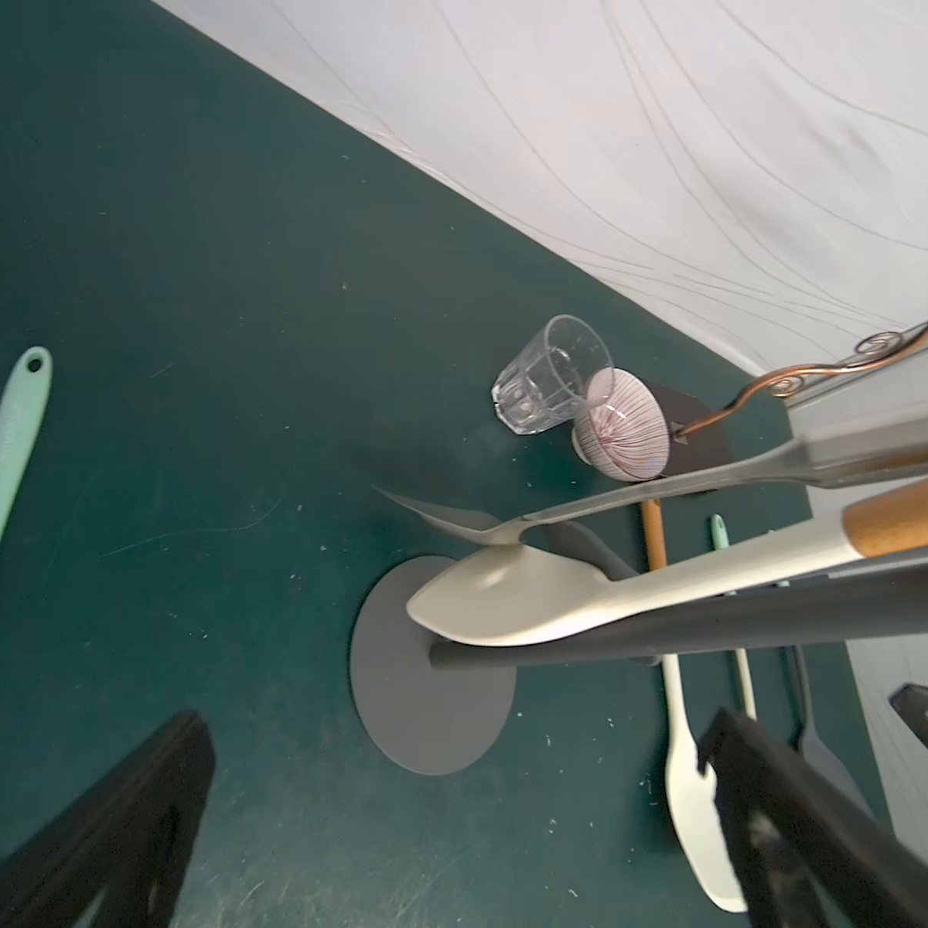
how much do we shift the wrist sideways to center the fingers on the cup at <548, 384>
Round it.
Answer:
8 cm to the right
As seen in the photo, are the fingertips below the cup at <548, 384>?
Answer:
yes
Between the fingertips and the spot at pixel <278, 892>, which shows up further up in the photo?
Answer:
the fingertips
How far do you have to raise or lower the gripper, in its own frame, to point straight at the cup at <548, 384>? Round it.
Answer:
7 cm down
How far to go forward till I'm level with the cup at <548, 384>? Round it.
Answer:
36 cm
